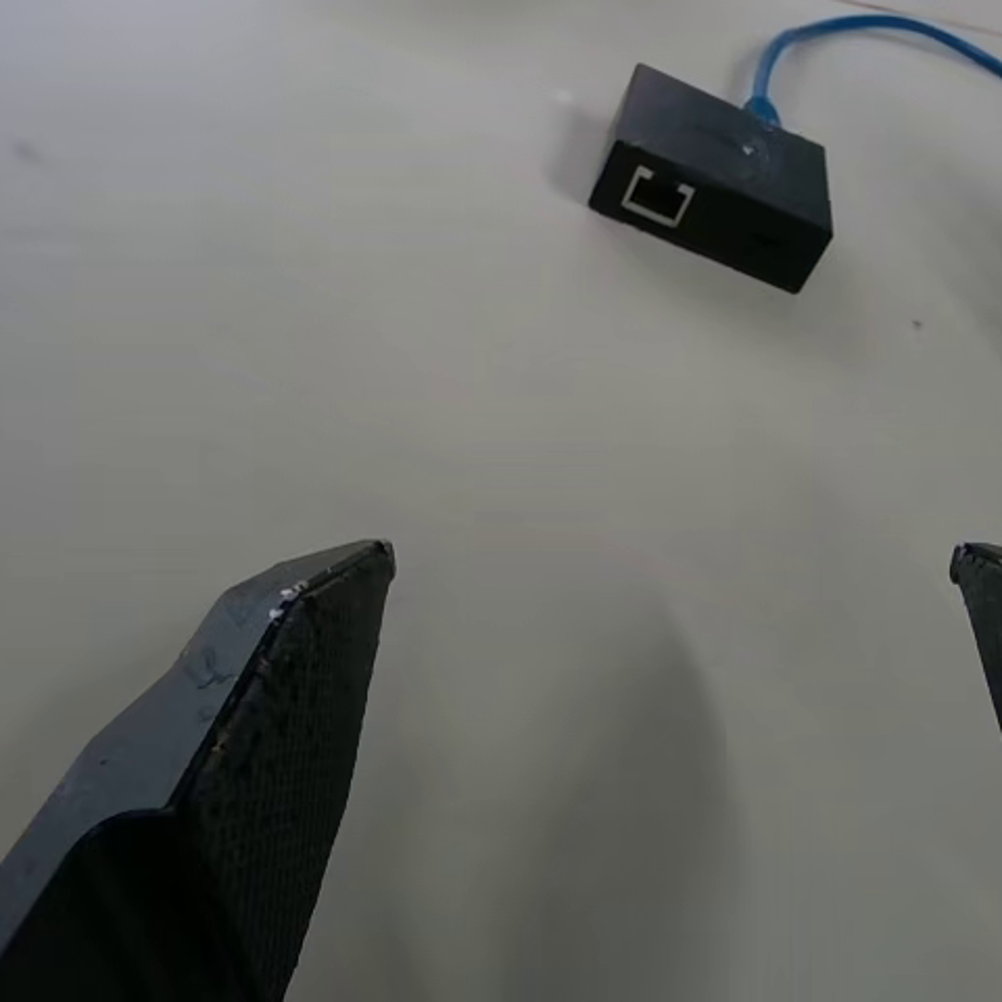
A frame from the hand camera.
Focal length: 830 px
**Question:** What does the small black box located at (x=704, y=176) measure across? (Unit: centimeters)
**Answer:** 5.4 cm

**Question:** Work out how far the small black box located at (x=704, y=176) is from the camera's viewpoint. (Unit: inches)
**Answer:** 7.1 in

